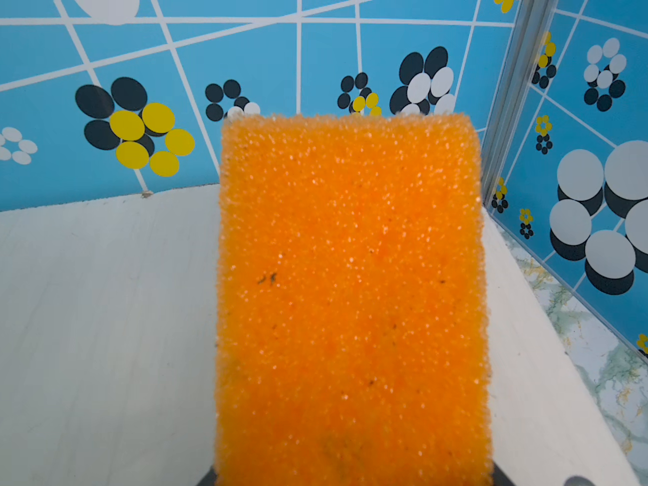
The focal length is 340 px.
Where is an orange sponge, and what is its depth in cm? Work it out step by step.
Position in the image: (350, 311)
Endpoints: (217, 357), (488, 357)
Size in the image = 488 - 217 = 271 px
Physical size ≈ 6.6 cm
Distance from the camera = focal length · physical size / size in the image = 340 · 6.6 / 271 = 8.3 cm
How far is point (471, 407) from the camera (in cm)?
8.0
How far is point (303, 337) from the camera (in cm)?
8.2
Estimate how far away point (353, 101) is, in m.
0.49
